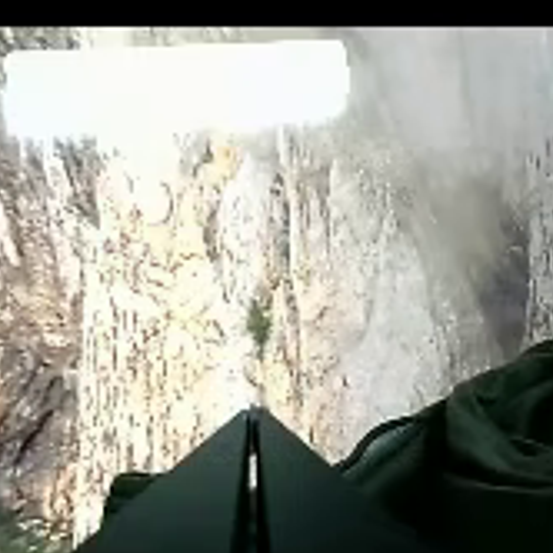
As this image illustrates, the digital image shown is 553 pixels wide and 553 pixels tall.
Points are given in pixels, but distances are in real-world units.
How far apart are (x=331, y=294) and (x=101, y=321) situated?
4.73 inches

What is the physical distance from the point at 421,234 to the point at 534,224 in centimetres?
7.5

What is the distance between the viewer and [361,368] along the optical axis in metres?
0.42

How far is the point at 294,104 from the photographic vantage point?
42.2 centimetres

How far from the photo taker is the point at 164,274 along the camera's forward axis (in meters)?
0.39

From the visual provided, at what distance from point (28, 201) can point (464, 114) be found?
24.4cm

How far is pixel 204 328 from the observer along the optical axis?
1.288ft

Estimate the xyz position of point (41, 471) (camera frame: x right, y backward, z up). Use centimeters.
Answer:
(-10.8, -35.8, -8.9)

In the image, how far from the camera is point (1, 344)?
14.08 inches

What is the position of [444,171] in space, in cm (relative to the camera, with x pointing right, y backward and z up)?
(9.2, -45.1, 5.8)

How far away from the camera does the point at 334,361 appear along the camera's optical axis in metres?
0.42

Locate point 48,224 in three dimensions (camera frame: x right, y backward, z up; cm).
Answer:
(-10.7, -37.1, 2.4)

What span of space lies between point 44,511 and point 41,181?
0.15m

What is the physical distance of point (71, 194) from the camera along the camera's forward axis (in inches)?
14.87

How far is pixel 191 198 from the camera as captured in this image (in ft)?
1.30

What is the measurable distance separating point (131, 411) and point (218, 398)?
4.3cm

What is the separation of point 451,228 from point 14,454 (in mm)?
258

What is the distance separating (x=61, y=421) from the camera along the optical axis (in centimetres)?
36.4
